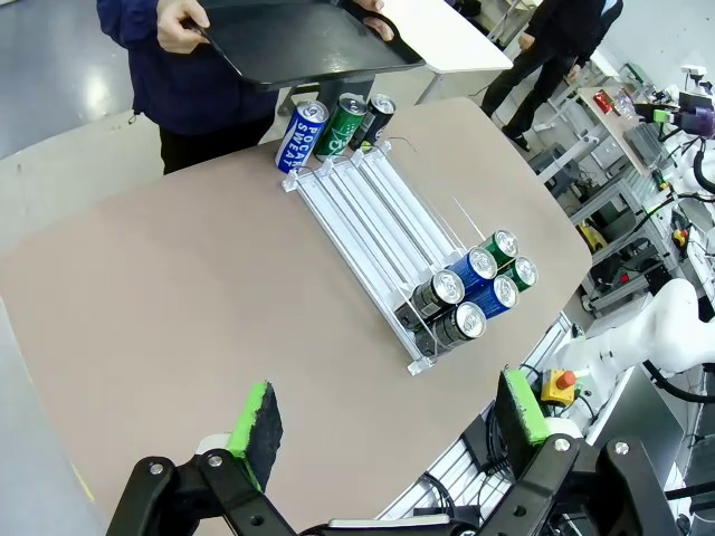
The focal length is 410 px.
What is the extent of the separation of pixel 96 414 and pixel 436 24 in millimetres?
1526

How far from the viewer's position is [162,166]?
5.153 feet

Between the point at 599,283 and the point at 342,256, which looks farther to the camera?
the point at 599,283

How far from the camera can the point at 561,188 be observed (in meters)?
2.216

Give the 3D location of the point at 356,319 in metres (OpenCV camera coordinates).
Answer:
(0.000, 0.071, 0.612)

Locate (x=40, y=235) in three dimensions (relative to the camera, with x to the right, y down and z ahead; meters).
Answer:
(-0.453, -0.055, 0.453)

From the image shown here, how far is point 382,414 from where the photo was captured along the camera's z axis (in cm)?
56.3

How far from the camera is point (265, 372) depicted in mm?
522

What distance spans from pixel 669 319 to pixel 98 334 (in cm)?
101.3

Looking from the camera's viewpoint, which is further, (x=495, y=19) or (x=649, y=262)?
(x=495, y=19)

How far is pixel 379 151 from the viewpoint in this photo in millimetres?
773

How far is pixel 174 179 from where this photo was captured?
582mm

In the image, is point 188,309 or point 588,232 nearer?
point 188,309

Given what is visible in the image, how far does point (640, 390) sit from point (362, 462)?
3.164 feet

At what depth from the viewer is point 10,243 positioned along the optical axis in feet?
3.729

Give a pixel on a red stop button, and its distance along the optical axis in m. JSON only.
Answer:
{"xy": [559, 383], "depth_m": 0.837}

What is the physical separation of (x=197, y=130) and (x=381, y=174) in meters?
0.375

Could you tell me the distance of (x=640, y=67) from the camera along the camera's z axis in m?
2.675
